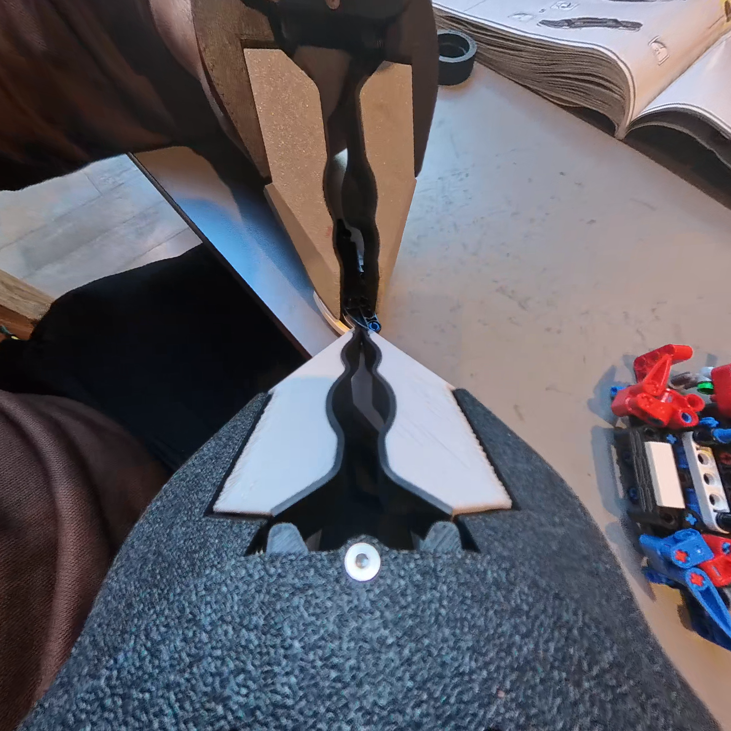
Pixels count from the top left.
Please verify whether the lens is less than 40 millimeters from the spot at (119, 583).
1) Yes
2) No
2
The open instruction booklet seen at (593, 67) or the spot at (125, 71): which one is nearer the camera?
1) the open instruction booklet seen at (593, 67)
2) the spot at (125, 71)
2
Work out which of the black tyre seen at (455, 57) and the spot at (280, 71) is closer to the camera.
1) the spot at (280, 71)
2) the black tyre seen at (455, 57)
1
